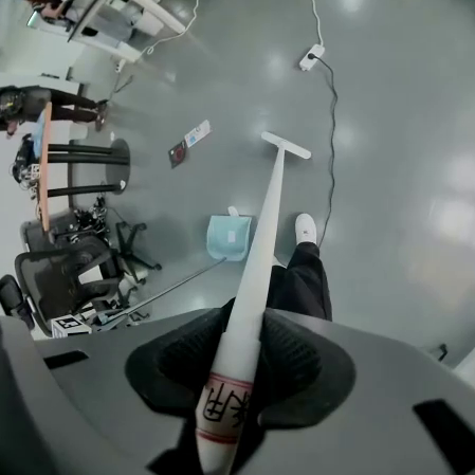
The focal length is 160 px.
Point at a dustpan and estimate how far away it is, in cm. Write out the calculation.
Position in the image: (229, 233)
Edges: (226, 259), (230, 206)
Apparent size = sqrt((230 - 226)^2 + (259 - 206)^2) = 53 px
Physical size ≈ 32.7 cm
Depth = focal length * physical size / apparent size = 160 * 32.7 / 53 = 98.7 cm
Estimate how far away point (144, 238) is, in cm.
137.8
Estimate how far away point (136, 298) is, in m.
1.730
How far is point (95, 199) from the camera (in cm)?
169.0
